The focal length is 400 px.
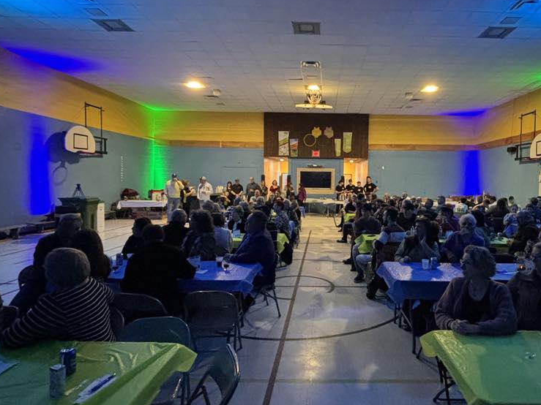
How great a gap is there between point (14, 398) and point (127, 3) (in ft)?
23.1

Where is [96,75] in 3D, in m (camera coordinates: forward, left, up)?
(12.82, 5.06, 3.80)

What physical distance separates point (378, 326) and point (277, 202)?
564 centimetres

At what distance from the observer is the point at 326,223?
48.5 ft

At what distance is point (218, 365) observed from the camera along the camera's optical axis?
6.95 ft

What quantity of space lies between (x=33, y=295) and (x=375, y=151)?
54.4ft

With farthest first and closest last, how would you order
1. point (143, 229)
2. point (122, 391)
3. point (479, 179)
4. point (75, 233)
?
point (479, 179), point (143, 229), point (75, 233), point (122, 391)

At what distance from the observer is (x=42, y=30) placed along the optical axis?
29.6 ft

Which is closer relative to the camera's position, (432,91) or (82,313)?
(82,313)

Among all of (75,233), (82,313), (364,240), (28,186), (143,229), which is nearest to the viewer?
(82,313)

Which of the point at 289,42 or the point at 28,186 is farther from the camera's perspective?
the point at 28,186

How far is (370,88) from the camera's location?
41.6 ft

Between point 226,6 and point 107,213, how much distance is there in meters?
10.5

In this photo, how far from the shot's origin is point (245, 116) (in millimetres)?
18539

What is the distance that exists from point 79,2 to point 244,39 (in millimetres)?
3000

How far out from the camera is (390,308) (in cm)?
505

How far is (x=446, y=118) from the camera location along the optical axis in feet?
57.6

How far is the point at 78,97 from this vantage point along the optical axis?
44.8 feet

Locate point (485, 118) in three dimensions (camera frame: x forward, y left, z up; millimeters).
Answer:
(16275, -9415, 3704)

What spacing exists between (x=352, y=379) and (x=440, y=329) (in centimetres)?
95

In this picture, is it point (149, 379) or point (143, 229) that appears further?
point (143, 229)

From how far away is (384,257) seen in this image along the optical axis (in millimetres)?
5203

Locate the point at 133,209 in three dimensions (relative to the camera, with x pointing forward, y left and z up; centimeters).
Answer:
(1625, 506, -24)
